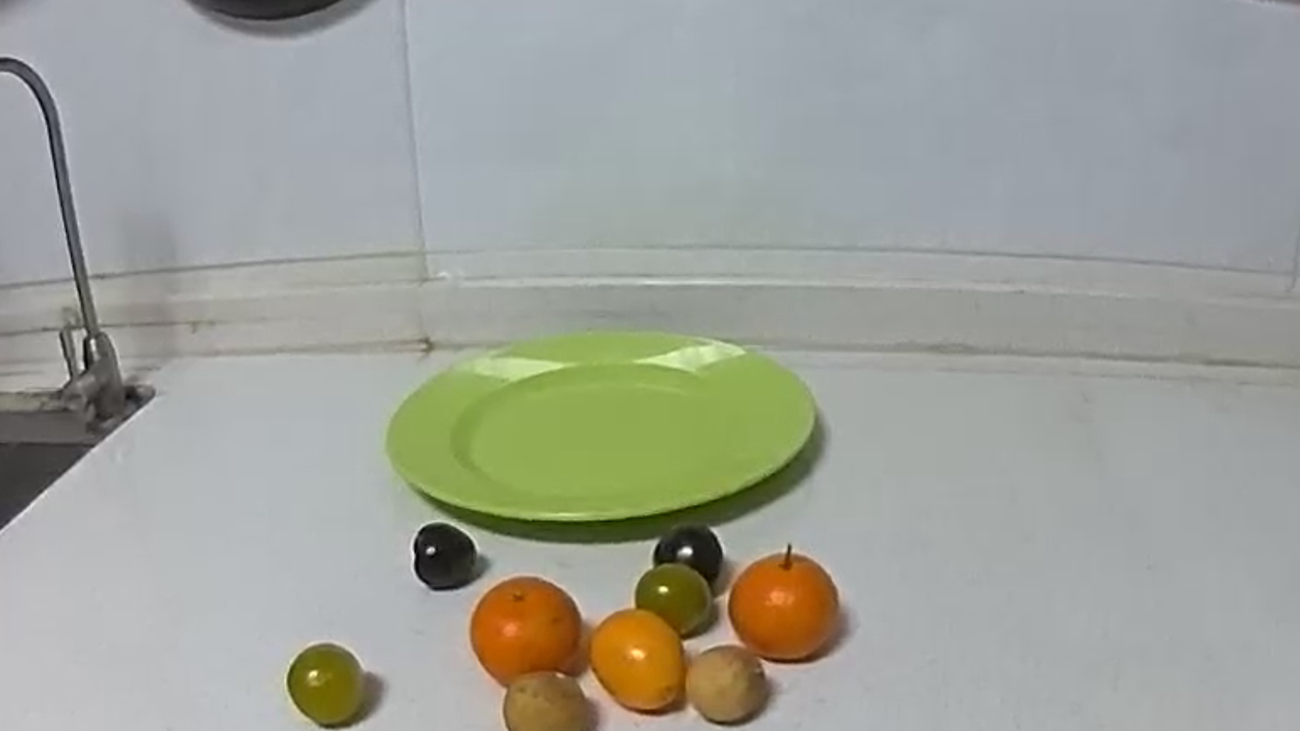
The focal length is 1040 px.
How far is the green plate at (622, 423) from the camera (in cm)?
52.1
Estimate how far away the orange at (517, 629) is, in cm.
35.9
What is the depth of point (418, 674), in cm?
36.2
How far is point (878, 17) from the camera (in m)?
0.56
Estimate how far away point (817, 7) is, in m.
0.55
